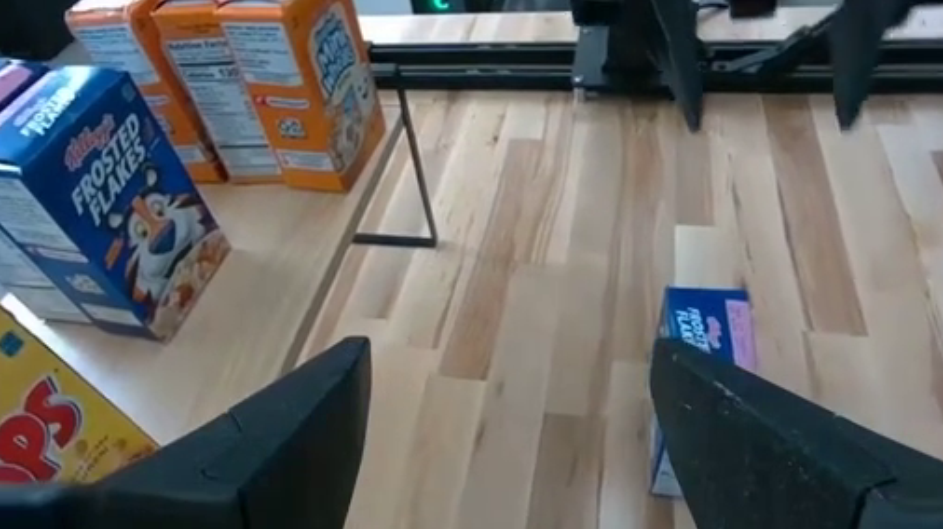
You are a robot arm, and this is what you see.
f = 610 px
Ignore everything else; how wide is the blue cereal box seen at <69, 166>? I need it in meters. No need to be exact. 0.08 meters or so.
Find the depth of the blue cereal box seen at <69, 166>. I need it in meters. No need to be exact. 0.25 meters from the camera.
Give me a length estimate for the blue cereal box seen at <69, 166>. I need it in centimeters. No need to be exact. Around 13 centimeters long.
